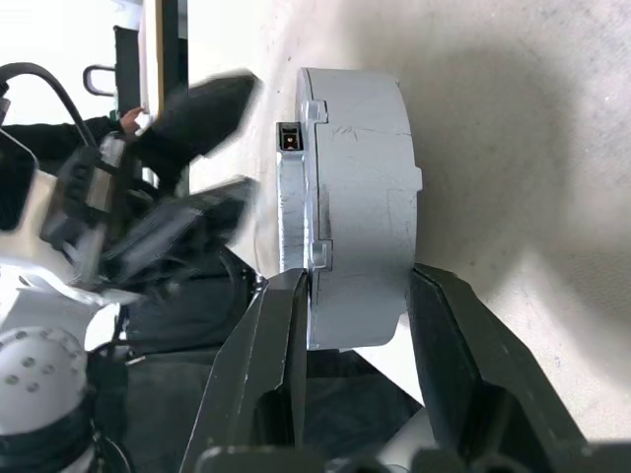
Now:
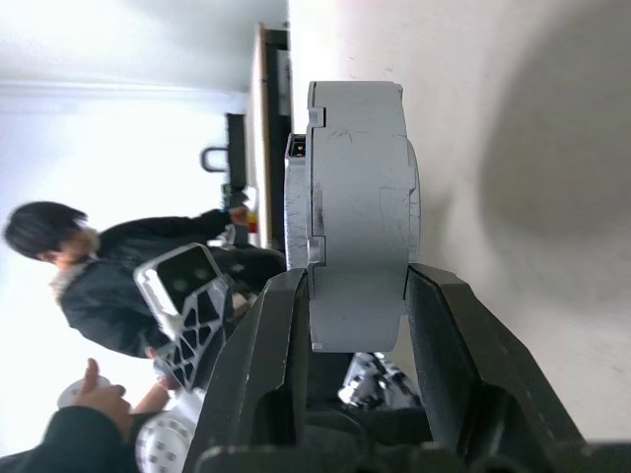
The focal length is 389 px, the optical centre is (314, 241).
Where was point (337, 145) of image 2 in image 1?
moved
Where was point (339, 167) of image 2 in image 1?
moved
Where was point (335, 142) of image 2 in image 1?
moved
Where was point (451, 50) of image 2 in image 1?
out of view
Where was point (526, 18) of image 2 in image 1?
out of view
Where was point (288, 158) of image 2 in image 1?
on the gripper
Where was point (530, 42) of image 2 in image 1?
out of view
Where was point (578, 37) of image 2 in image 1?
out of view
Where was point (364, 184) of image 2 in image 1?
moved
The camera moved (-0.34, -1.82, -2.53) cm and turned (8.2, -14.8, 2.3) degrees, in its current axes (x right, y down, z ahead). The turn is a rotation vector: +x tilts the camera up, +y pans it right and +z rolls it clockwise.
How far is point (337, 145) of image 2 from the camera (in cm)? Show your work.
In image 1: it moved, so can't triangulate
Depth by eye ~ 9.7 cm
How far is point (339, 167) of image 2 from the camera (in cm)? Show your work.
In image 1: it moved, so can't triangulate
Depth by eye ~ 9.4 cm
